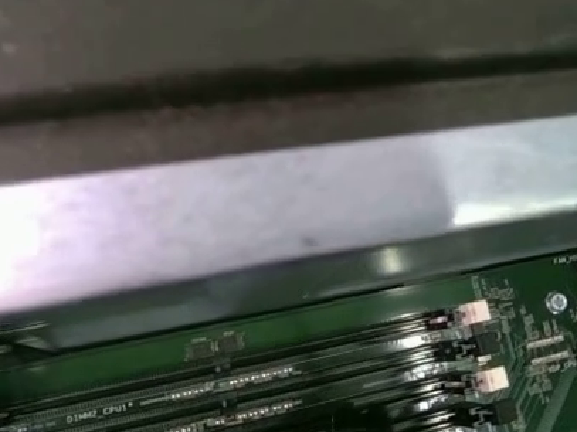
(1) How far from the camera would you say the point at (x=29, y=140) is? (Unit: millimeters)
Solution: Approx. 31 mm
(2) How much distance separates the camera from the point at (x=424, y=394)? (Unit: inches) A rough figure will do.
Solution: Approx. 7 in
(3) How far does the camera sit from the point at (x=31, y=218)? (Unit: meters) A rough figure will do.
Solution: Approx. 0.03 m
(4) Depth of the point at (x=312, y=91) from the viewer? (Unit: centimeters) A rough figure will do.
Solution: Approx. 3 cm
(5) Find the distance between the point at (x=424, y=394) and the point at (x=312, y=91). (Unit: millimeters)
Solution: Approx. 161 mm
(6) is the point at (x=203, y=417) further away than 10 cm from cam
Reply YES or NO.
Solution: YES
